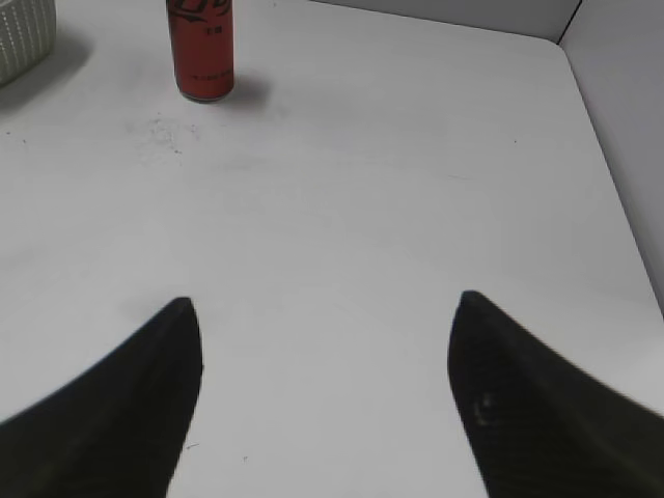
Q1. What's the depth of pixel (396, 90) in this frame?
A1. 53.6 centimetres.

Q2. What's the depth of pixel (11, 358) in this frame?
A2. 31.6 centimetres.

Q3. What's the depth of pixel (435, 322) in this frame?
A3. 36.8 centimetres.

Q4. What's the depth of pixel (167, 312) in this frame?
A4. 10.8 centimetres.

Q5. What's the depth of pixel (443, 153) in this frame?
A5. 48.5 centimetres.

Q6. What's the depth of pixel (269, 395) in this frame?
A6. 32.0 centimetres.

